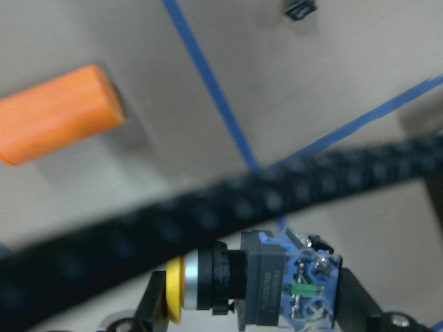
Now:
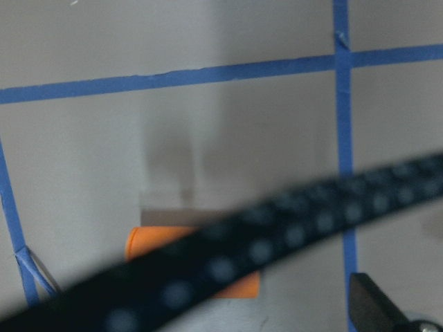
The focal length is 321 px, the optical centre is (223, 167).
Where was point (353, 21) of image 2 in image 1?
out of view
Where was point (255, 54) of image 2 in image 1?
out of view
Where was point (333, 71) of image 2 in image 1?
out of view
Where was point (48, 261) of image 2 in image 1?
out of view
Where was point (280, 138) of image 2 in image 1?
out of view
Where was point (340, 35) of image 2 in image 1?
out of view
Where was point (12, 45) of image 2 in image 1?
out of view
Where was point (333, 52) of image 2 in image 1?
out of view
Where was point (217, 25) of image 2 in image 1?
out of view
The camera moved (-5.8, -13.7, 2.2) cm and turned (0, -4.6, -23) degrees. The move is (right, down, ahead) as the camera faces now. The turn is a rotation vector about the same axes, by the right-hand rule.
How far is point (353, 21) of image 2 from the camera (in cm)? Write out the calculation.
In image 1: out of view, so can't triangulate
Depth ≈ 20.6 cm
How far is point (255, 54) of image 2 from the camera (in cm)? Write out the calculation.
In image 1: out of view, so can't triangulate
Depth ≈ 21.0 cm
